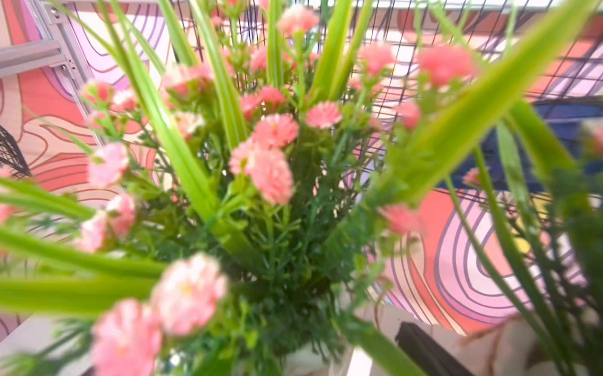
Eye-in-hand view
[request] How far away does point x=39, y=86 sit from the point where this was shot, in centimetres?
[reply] About 39 cm.
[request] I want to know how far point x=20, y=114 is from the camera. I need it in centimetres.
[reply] About 39 cm.
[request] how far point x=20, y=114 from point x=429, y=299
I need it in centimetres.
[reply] About 75 cm.
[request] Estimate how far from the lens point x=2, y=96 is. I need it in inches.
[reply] About 14 in.
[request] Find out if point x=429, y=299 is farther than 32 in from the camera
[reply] Nope.
